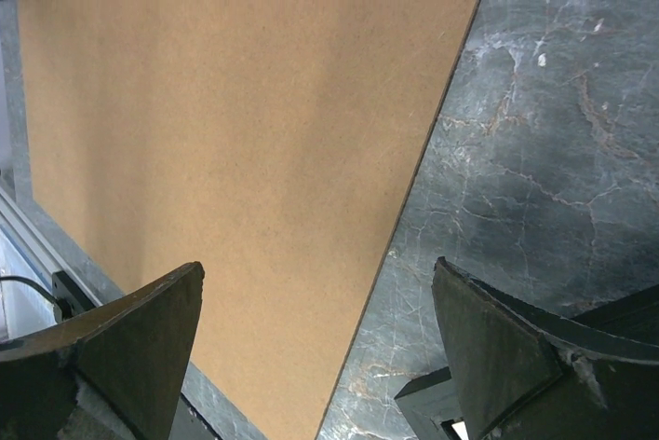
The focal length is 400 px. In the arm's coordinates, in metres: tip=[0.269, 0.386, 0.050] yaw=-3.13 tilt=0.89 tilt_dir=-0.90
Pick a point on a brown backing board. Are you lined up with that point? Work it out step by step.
Brown backing board: at (231, 116)
Where the gripper would land if it went straight down: (371, 246)
Offset right in the image ≈ -0.088 m
Offset up in the image ≈ 0.058 m
Image right, in the arm's axes = (cos(yaw), sin(yaw)) = (cos(-3.13), sin(-3.13)) = (-1.000, -0.012)
Image up, in the arm's axes = (-sin(yaw), cos(yaw)) = (0.012, -1.000)
Move = offset right * image right + offset up * image up = -0.088 * (-1.000, -0.012) + 0.058 * (0.012, -1.000) = (0.089, -0.057) m
Goal = tip + move = (0.269, 0.386) + (0.089, -0.057) = (0.358, 0.329) m
Distance to move = sqrt(0.089^2 + (-0.057)^2) = 0.106 m
Lined up (within 0.02 m)? 0.106 >= 0.02, so no
